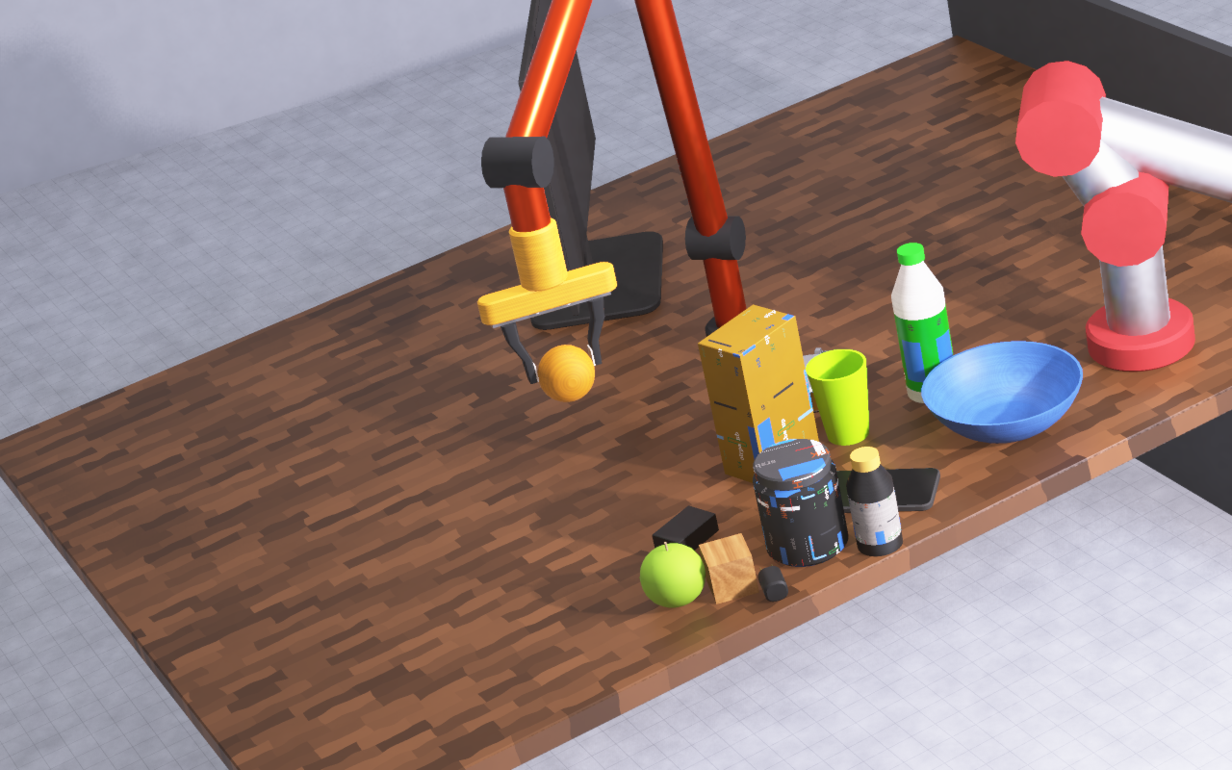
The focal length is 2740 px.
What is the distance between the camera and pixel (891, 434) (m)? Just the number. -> 3.13
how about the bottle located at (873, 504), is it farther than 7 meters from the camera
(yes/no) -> No.
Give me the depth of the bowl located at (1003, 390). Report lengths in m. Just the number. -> 3.15
